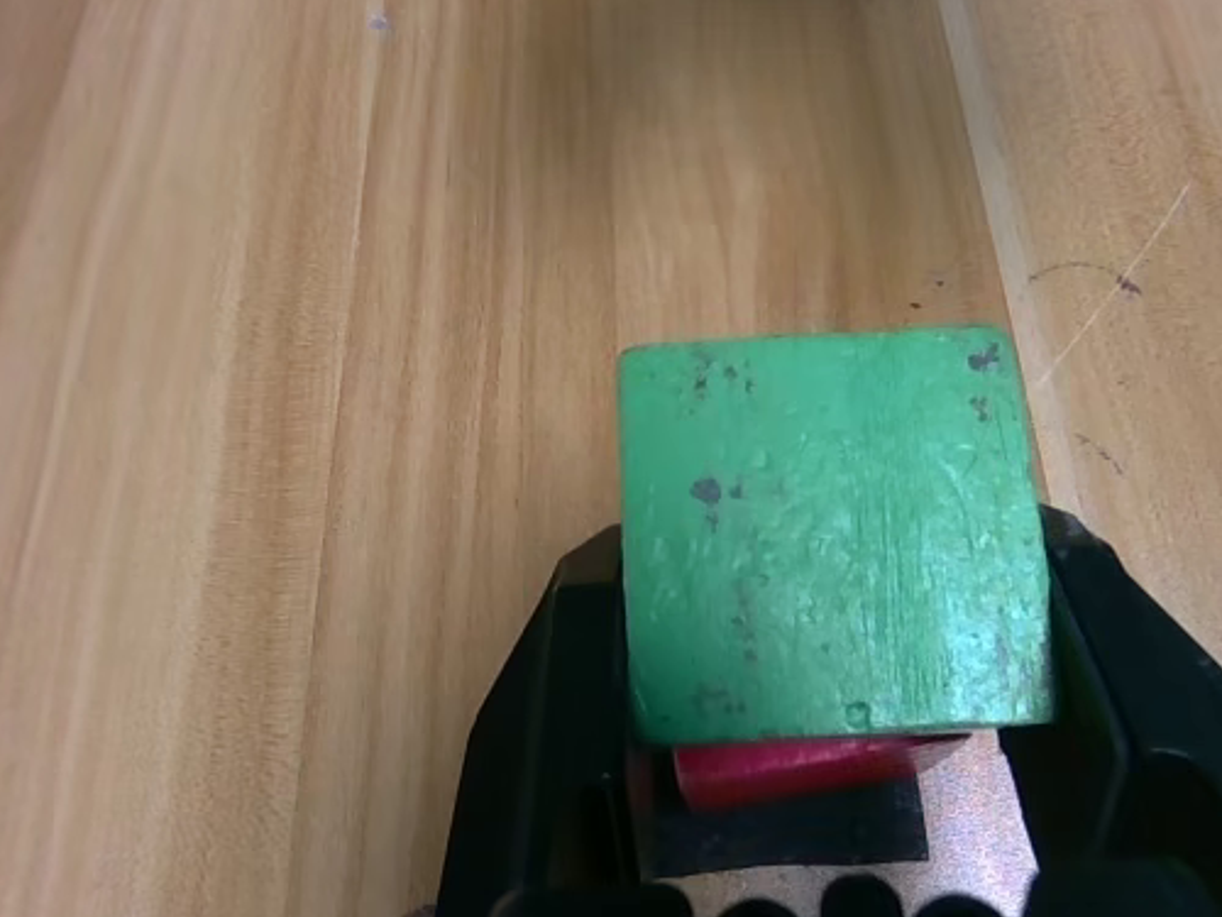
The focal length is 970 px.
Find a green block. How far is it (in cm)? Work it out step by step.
Pixel: (839, 570)
Opposite edges: (624, 546), (1037, 524)
Apparent span = √((1037 - 624)² + (546 - 524)²) = 414 px
Physical span ≈ 4.1 cm
Depth = focal length · physical span / apparent span = 970 · 4.1 / 414 = 9.6 cm
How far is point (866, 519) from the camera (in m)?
0.097
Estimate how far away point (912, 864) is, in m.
0.155
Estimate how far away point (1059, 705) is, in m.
0.092
